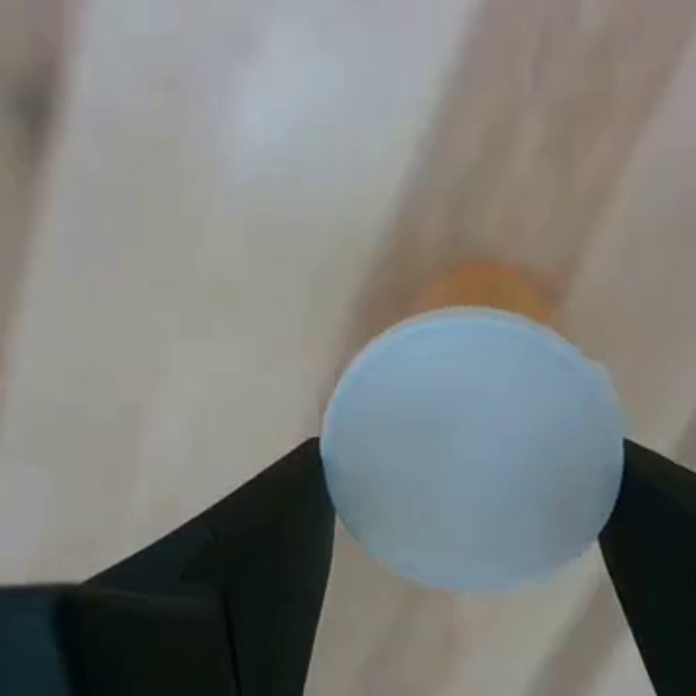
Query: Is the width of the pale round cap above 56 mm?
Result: no
